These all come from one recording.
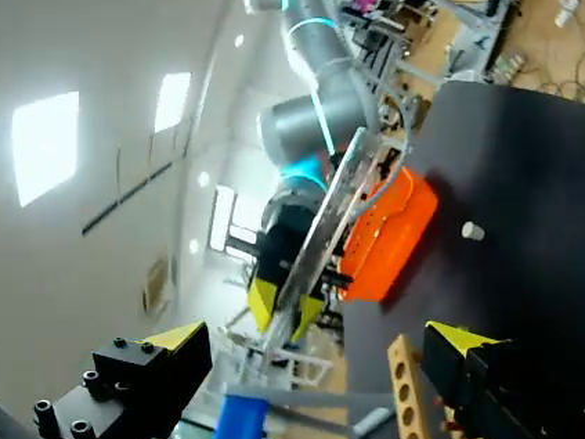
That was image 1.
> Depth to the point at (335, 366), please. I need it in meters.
2.93m.
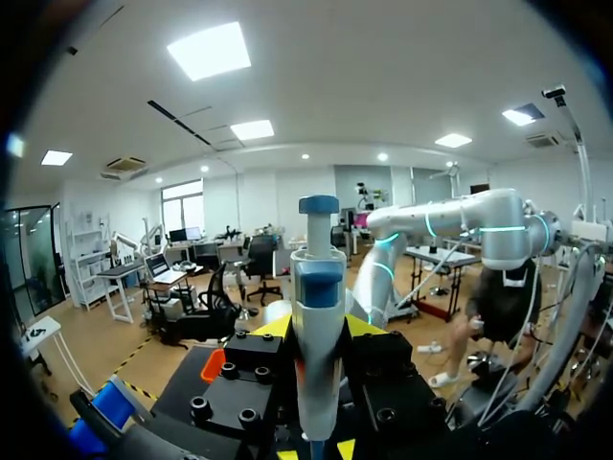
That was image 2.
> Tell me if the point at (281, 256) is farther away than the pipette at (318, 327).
Yes.
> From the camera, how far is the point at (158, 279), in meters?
1.56m.
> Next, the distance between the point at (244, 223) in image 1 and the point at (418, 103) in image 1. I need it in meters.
4.84m.
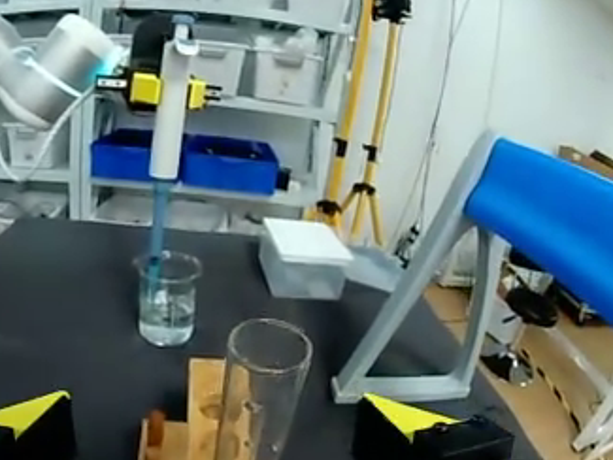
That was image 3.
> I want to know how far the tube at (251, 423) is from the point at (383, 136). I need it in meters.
2.49m.
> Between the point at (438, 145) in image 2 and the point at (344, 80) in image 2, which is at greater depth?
The point at (438, 145) in image 2.
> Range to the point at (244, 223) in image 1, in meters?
6.33m.
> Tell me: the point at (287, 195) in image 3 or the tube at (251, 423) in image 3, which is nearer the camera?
The tube at (251, 423) in image 3.
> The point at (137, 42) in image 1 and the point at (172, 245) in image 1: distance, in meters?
3.39m.
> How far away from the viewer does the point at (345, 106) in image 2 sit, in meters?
2.25m.
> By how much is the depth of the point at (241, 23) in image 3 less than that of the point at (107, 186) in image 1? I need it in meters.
0.47m.
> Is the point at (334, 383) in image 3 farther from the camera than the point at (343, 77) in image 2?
No.
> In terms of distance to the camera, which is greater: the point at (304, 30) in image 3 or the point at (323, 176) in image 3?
The point at (323, 176) in image 3.
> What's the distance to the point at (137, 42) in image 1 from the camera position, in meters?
1.90m.
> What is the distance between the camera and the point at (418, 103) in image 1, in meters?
2.05m.
